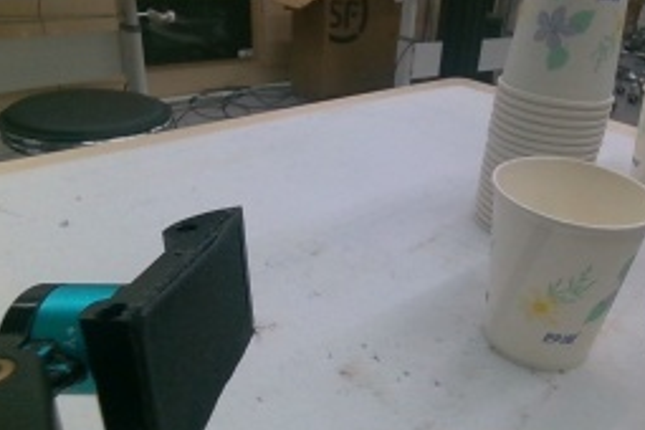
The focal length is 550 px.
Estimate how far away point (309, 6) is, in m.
2.621
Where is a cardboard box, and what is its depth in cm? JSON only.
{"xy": [347, 13], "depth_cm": 258.7}
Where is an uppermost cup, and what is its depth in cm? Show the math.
Location: (562, 56)
Endpoints: (519, 13), (621, 31)
Apparent size = √((621 − 519)² + (31 − 13)²) = 104 px
Real size ≈ 5.8 cm
Distance = focal length × real size ÷ apparent size = 550 × 5.8 ÷ 104 = 30.7 cm
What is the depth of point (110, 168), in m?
0.397
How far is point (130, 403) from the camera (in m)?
0.068
